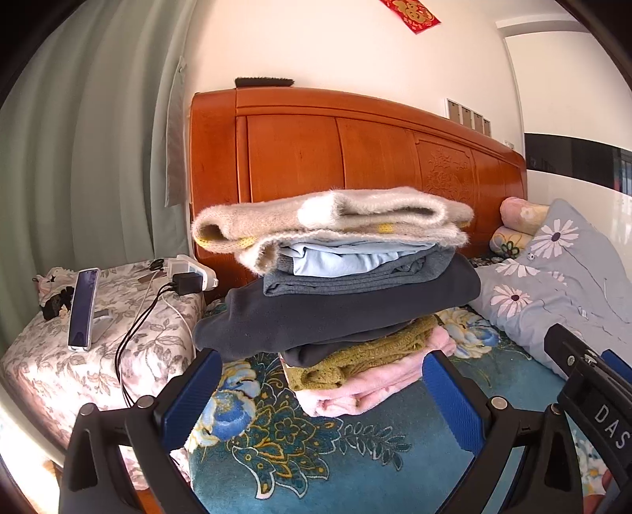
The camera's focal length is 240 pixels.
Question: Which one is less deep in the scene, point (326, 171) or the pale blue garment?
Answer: pale blue garment

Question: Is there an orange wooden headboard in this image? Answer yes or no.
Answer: yes

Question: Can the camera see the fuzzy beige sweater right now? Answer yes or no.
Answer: yes

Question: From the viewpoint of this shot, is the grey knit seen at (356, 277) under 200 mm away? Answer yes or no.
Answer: no

